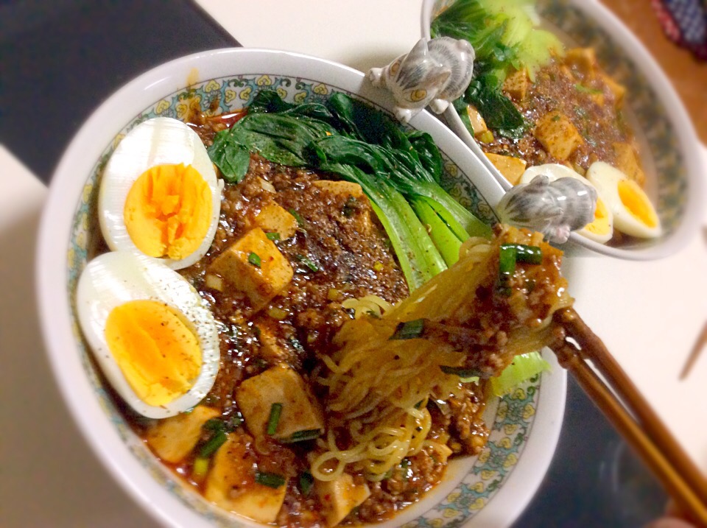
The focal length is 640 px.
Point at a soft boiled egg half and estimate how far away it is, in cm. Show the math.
Location: (149, 332)
Edges: (100, 255), (193, 406)
Size in the image = √((193 - 100)² + (406 - 255)²) = 177 px
Physical size ≈ 5.4 cm
Distance = focal length · physical size / size in the image = 640 · 5.4 / 177 = 19.5 cm
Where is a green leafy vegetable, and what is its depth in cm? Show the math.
Location: (361, 164)
Edges: (251, 104), (490, 235)
Size in the image = √((490 - 251)² + (235 - 104)²) = 273 px
Physical size ≈ 11.3 cm
Distance = focal length · physical size / size in the image = 640 · 11.3 / 273 = 26.5 cm
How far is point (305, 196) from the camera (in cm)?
24.8
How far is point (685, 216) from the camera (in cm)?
32.5
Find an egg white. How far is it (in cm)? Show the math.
Location: (144, 285)
Edges: (97, 257), (202, 398)
Size in the image = √((202 - 97)² + (398 - 257)²) = 176 px
Physical size ≈ 5.4 cm
Distance = focal length · physical size / size in the image = 640 · 5.4 / 176 = 19.6 cm
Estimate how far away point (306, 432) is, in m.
0.220
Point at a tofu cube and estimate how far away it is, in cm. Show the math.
Location: (241, 484)
Edges: (215, 454), (274, 521)
Size in the image = √((274 - 215)² + (521 - 454)²) = 89 px
Physical size ≈ 2.9 cm
Distance = focal length · physical size / size in the image = 640 · 2.9 / 89 = 20.9 cm
